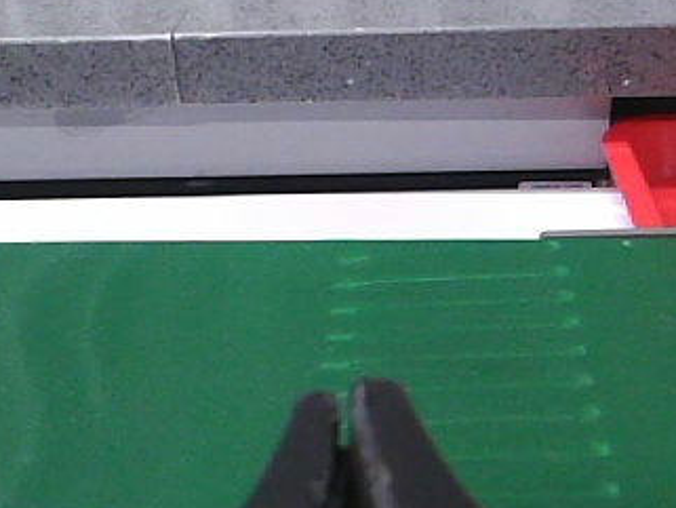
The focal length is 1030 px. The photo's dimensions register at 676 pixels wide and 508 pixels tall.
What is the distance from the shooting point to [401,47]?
1.653 feet

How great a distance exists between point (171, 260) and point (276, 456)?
28.2cm

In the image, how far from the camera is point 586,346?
1.035 feet

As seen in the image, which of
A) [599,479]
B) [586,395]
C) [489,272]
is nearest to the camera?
[599,479]

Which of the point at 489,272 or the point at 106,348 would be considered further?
the point at 489,272

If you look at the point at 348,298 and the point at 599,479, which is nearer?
the point at 599,479

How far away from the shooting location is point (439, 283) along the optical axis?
13.80 inches

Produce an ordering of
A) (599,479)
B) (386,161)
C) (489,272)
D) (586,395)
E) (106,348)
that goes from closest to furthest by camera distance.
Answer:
(599,479), (586,395), (106,348), (489,272), (386,161)

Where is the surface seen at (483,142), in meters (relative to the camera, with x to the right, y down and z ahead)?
(0.078, -0.060, 0.545)

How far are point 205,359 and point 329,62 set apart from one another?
0.760ft

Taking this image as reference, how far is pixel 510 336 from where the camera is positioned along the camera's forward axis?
32.3 centimetres

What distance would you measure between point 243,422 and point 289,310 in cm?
5.6

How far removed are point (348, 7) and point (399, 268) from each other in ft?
0.729

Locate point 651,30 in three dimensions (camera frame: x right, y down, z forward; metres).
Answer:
(0.150, -0.106, 0.484)

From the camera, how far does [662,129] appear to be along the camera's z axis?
51.5 centimetres

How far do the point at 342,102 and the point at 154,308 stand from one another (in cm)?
20.8

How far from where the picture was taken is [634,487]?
0.262m

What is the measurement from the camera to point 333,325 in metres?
0.334

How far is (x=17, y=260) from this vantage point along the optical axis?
0.381 metres

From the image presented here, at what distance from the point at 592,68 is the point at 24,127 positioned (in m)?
0.310

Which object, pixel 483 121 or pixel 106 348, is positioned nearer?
pixel 106 348

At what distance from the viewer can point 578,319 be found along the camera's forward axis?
32.9 centimetres

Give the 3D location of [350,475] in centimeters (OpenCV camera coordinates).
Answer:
(0.1, 2.0, 9.5)
